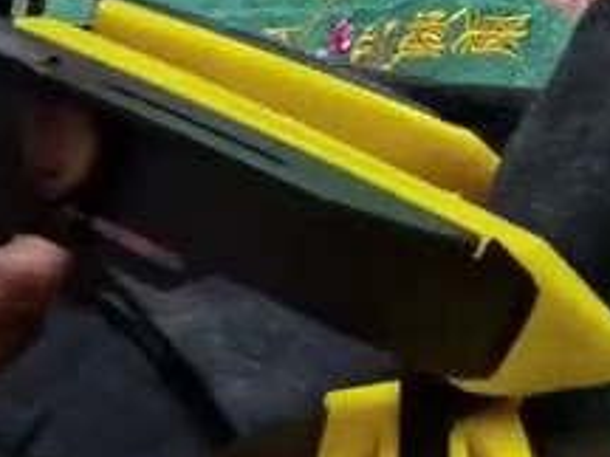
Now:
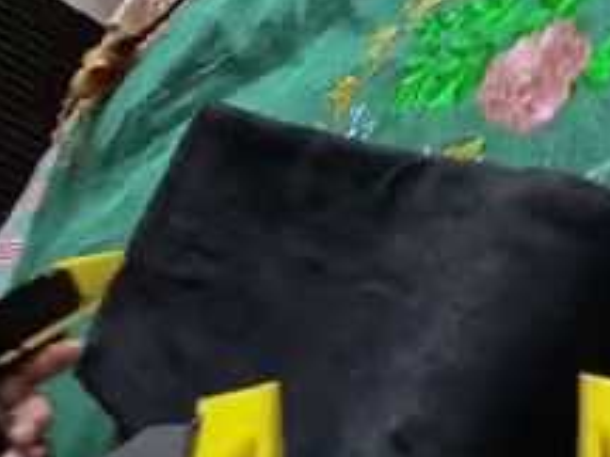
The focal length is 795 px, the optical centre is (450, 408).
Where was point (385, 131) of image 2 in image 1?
out of view
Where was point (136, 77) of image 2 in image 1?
out of view
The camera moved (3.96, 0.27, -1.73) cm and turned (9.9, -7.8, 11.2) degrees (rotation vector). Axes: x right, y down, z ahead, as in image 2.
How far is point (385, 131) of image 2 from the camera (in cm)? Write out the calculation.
In image 1: out of view, so can't triangulate
Estimated depth ≈ 45.6 cm
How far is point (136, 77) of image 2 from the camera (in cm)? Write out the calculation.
In image 1: out of view, so can't triangulate
Estimated depth ≈ 95.2 cm
